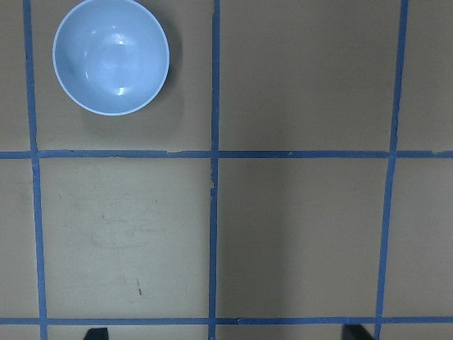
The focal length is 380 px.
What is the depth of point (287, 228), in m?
0.528
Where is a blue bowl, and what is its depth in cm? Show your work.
Position in the image: (110, 47)
Endpoints: (52, 57), (169, 57)
Apparent size = 169 - 52 = 117 px
Actual size ~ 13.4 cm
Depth = focal length * actual size / apparent size = 380 * 13.4 / 117 = 43.5 cm
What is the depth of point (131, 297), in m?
0.541
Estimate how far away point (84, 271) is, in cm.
53.5
